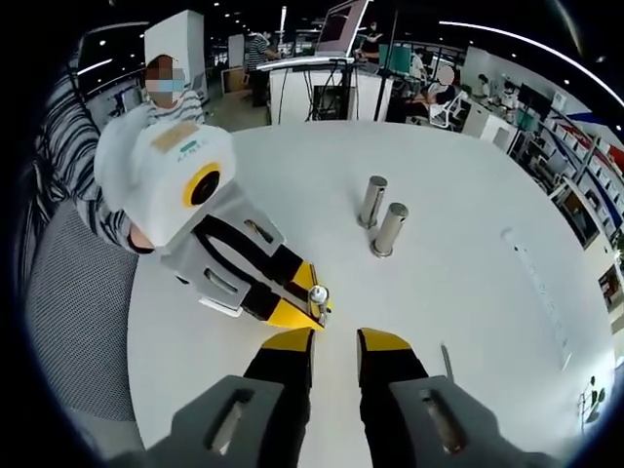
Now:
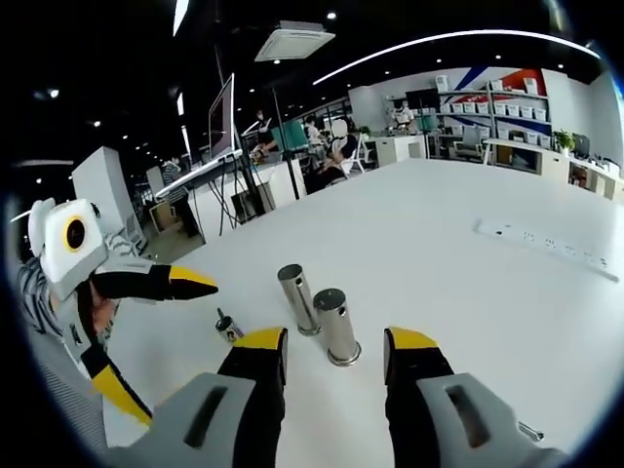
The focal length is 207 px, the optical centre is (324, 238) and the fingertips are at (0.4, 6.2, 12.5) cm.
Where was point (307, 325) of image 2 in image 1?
[366, 219]
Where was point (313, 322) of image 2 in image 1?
[371, 219]
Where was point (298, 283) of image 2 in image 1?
[380, 190]
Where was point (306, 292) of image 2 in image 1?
[380, 198]
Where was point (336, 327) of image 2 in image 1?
[393, 228]
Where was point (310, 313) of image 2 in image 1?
[373, 213]
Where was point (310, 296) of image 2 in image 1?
[381, 202]
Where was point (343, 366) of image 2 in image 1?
[377, 256]
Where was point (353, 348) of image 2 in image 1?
[388, 249]
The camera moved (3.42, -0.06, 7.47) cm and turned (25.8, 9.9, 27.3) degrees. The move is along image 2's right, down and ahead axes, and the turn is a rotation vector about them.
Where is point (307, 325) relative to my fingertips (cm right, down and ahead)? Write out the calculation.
Match in image 1: (366, 219)
Lens distortion: too large to triangulate
Estimated depth ≈ 16.3 cm
Right of the camera ≈ -1.4 cm
Down from the camera ≈ 7.2 cm
From the fingertips = (right, down, depth) − fingertips = (-1.4, 7.2, 16.3) − (0.4, 6.2, 12.5) = (-1.8, 1.0, 3.8) cm
Between the fingers? no
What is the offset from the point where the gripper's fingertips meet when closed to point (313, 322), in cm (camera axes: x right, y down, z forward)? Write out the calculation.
Match in image 1: (371, 219)
Lens distortion: small
Without the rotation = (371, 219) rotated by (-25.8, -9.9, -27.3) degrees = (345, 299)
Disparity in x = 345 − 313 = 32 px
Pixels from centre = 345 − 324 = 21 px
Depth = (focal length × move right − pixels from centre × move ahead) ÷ disparity = (207 × 3.42 − 21 × 7.47) ÷ 32 = (707.94 − 156.87) ÷ 32 = 551.07 ÷ 32 = 17.2 cm
Right of the camera ≈ -1.0 cm
Down from the camera ≈ 7.3 cm
From the fingertips = (right, down, depth) − fingertips = (-1.0, 7.3, 17.2) − (0.4, 6.2, 12.5) = (-1.4, 1.1, 4.7) cm
Between the fingers? no
